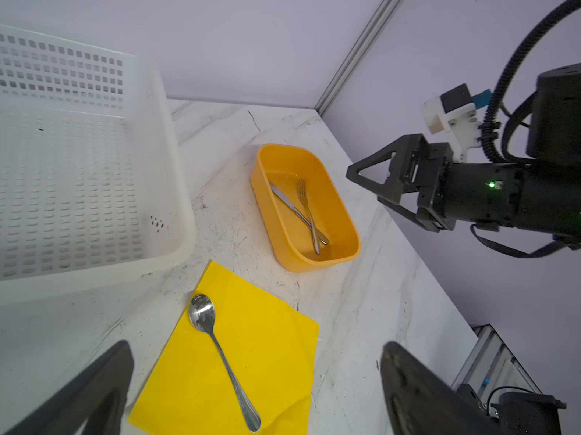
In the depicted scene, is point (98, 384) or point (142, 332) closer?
point (98, 384)

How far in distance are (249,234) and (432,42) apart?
2.017ft

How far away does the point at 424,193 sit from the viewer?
0.879ft

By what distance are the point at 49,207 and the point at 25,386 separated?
0.619ft

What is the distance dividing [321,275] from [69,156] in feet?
1.461

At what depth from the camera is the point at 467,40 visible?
58.9cm

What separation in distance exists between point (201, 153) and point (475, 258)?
66.8 cm

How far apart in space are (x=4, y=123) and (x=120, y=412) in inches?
17.79

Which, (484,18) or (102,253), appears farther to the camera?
(484,18)

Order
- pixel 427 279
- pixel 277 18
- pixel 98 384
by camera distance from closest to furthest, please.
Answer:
pixel 98 384
pixel 277 18
pixel 427 279

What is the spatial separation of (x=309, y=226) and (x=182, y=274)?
265 millimetres

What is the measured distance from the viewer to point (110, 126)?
0.386 metres

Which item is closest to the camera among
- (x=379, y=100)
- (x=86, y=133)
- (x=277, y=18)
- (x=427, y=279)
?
(x=86, y=133)

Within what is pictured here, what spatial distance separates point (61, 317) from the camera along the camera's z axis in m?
0.244

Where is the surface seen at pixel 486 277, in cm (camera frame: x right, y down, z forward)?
(45.2, 13.2, 64.6)

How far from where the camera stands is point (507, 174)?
25.0cm

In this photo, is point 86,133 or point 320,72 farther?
point 320,72

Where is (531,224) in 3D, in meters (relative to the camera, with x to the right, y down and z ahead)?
(0.203, 0.006, 0.241)

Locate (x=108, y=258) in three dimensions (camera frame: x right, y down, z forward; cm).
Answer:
(-23.3, 4.9, 29.1)

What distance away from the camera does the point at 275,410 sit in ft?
1.023

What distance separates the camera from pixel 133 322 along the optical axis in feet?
0.912

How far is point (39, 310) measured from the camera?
0.237 m

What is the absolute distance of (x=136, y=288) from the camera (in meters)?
0.297
